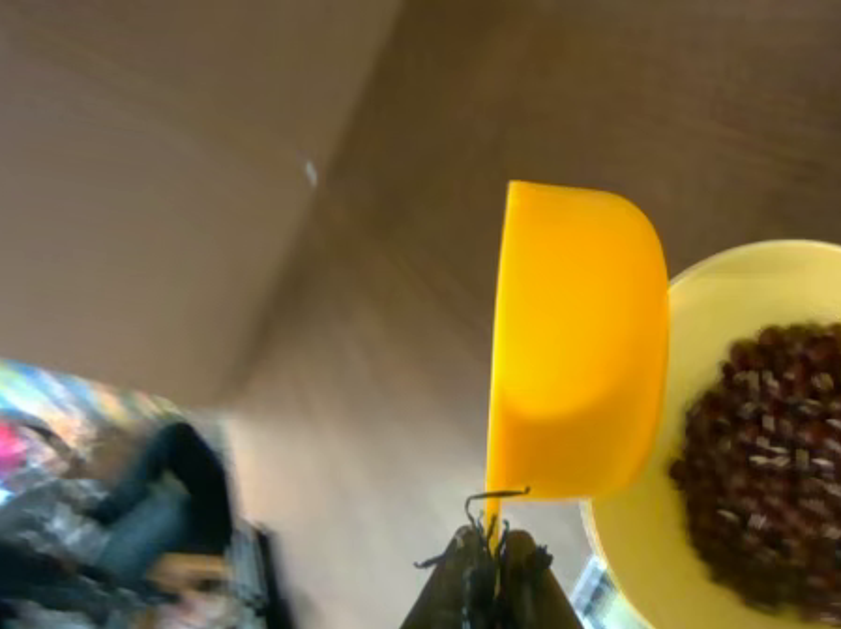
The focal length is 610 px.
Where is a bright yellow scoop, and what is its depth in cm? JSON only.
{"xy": [583, 274], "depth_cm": 11.5}
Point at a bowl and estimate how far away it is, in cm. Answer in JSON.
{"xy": [774, 281], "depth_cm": 19.1}
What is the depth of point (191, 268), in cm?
85.4
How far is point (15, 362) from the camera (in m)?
0.815
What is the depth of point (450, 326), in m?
0.479
